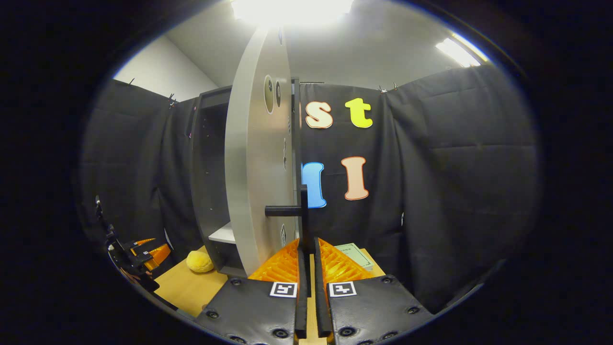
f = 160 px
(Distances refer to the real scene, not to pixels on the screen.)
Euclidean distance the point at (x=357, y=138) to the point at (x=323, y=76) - 110 cm
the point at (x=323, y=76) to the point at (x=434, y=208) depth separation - 78 cm
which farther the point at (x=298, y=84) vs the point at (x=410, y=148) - The point at (x=410, y=148)
